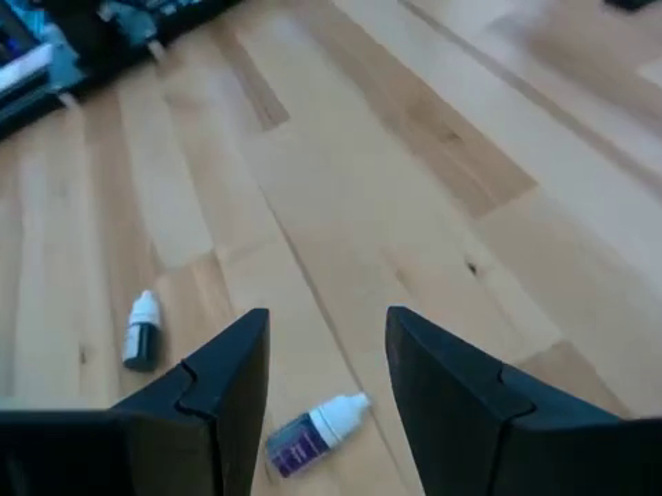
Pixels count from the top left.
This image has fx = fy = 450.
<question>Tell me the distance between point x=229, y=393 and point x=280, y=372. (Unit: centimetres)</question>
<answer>Approximately 16.6 centimetres</answer>
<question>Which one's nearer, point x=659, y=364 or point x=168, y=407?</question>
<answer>Point x=168, y=407</answer>
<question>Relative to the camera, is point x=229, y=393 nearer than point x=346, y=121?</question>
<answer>Yes</answer>
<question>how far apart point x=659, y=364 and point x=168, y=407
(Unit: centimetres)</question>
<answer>Approximately 19.9 centimetres</answer>
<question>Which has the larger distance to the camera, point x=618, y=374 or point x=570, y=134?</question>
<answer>Point x=570, y=134</answer>
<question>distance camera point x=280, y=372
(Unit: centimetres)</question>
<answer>Approximately 22.5 centimetres</answer>
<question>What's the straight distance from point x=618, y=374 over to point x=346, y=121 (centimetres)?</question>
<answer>Approximately 21.5 centimetres</answer>
